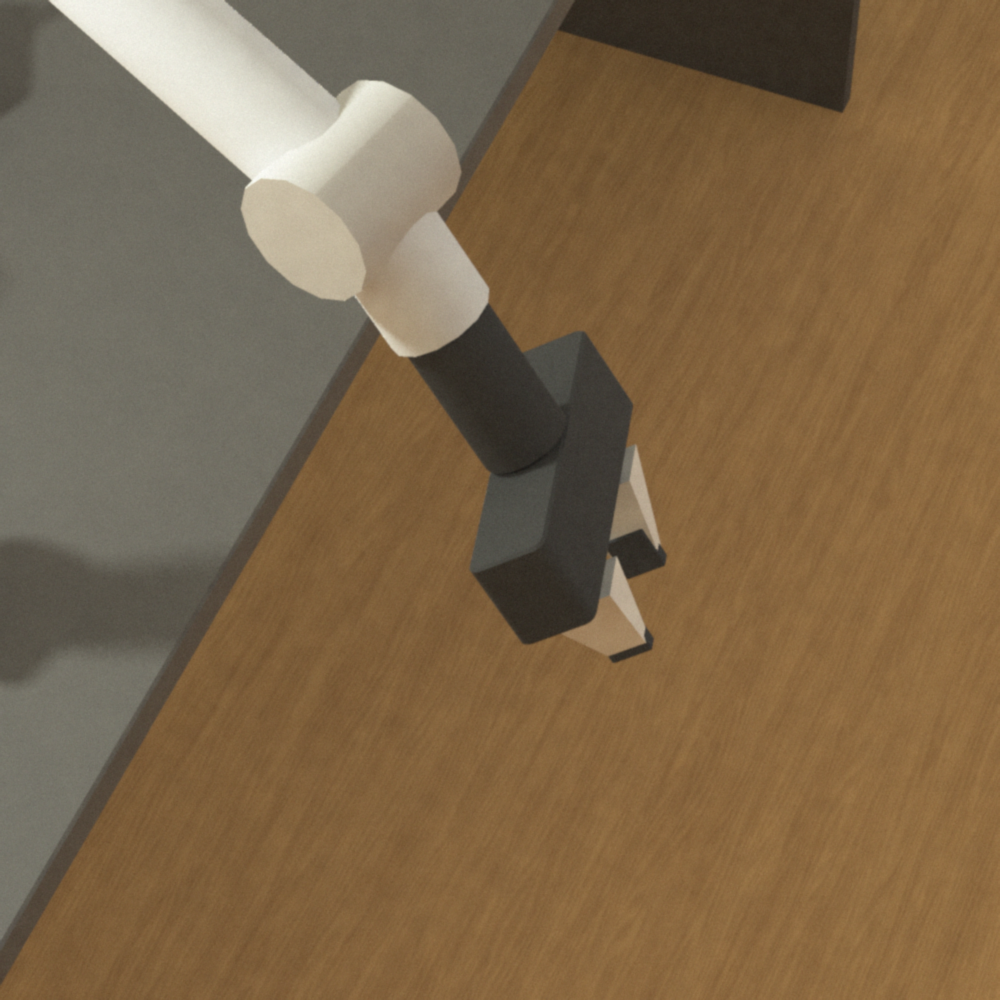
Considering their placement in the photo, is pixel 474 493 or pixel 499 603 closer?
pixel 499 603

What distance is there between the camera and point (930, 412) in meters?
3.139

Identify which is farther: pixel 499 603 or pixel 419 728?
pixel 419 728

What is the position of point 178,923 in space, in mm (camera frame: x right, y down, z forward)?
(-237, 313, 2823)

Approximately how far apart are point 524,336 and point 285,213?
1673 millimetres

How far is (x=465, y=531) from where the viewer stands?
305.8cm

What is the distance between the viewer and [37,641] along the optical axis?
6.850 ft

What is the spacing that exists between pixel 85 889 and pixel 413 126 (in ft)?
4.625

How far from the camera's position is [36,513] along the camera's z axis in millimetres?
2145

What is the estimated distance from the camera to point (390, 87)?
1.538 meters

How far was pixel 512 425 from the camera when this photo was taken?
1.584 meters

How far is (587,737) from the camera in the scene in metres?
2.931

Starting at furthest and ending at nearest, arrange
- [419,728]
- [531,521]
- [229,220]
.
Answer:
[419,728], [229,220], [531,521]

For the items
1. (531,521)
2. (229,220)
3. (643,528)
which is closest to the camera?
(531,521)

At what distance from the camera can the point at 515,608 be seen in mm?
1569

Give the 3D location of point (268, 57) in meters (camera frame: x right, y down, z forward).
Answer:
(-0.093, -0.178, 1.534)

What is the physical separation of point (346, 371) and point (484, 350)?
2.177 feet

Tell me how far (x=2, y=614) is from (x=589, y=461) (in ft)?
1.902

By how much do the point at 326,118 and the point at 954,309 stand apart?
1.743m

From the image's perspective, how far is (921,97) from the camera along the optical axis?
11.058 ft

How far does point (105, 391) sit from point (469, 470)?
3.017 ft

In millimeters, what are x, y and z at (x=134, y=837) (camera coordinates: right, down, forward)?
(-275, 253, 2871)

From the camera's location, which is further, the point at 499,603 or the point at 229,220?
the point at 229,220
